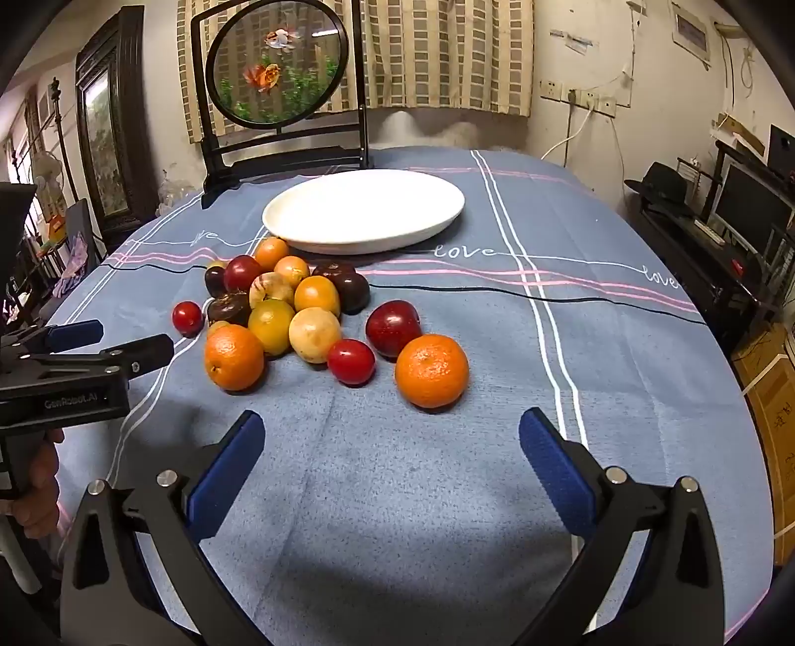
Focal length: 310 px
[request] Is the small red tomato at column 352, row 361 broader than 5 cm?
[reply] nope
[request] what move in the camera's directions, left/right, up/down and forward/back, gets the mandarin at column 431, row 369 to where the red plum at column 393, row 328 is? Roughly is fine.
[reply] left 2 cm, up 2 cm, forward 3 cm
